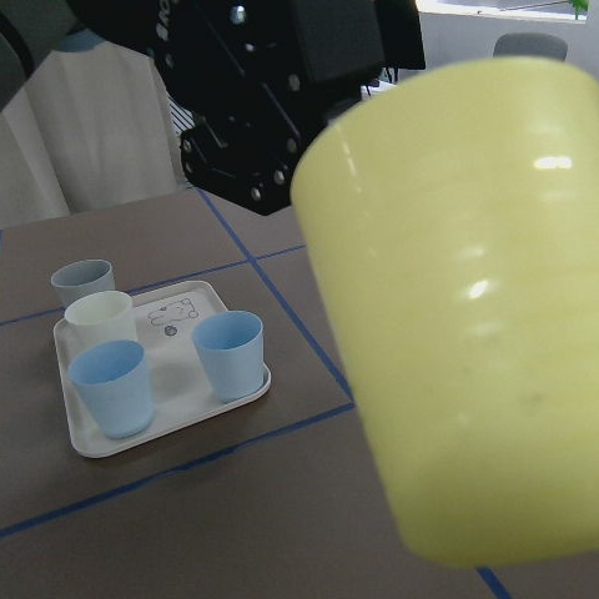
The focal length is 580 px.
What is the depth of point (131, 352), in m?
0.62
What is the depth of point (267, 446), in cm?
59.4
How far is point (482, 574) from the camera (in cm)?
46.0
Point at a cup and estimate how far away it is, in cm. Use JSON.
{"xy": [508, 313], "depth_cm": 12.4}
